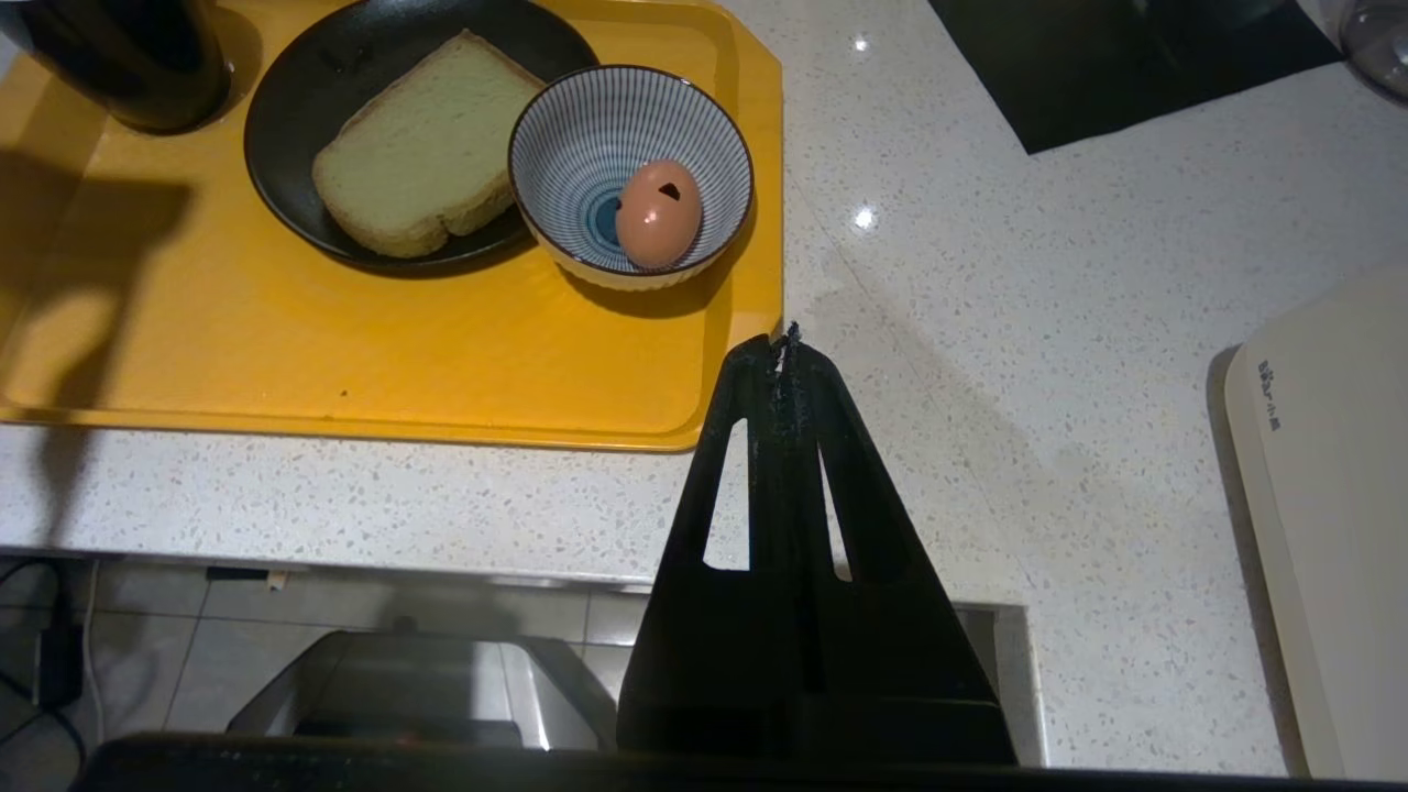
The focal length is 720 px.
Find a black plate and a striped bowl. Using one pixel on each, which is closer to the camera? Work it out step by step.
Black plate: at (339, 64), depth ≈ 42.0 cm
Striped bowl: at (618, 117), depth ≈ 35.8 cm
Comparison: 35.8 < 42.0
Closer: striped bowl
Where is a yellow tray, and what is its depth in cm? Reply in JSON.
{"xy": [188, 322], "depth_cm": 37.0}
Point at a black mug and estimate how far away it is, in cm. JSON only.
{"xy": [129, 51], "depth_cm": 36.0}
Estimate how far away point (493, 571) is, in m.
0.337
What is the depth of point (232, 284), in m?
0.379
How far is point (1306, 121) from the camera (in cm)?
46.6
